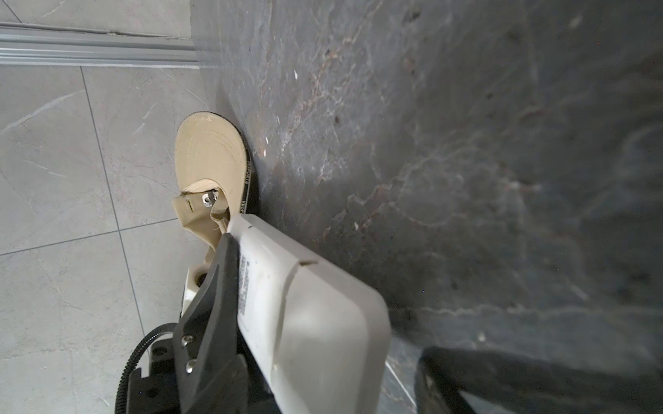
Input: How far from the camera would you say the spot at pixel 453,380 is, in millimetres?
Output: Its depth is about 82 millimetres.
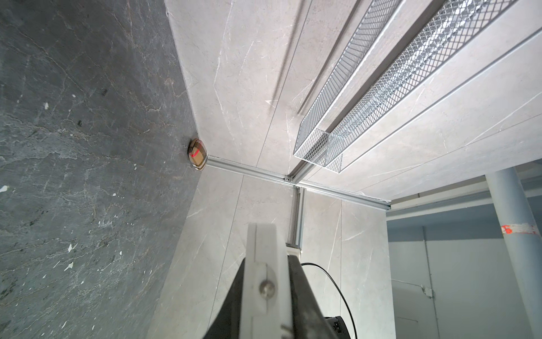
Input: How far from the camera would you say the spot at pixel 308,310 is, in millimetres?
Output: Its depth is about 63 millimetres.
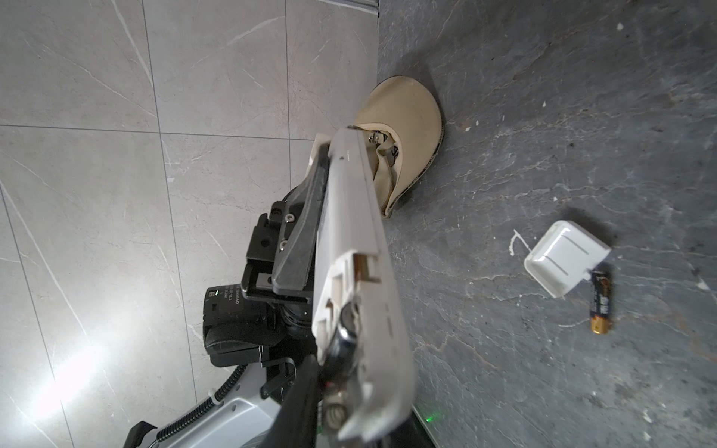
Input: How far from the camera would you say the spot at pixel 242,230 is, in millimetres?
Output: Its depth is about 582 millimetres.
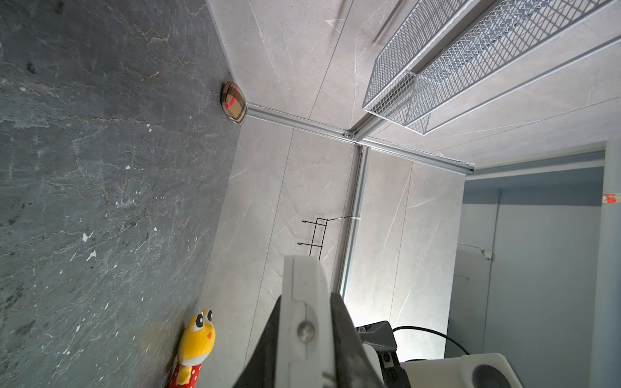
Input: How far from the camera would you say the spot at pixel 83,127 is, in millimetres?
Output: Its depth is about 185 millimetres.
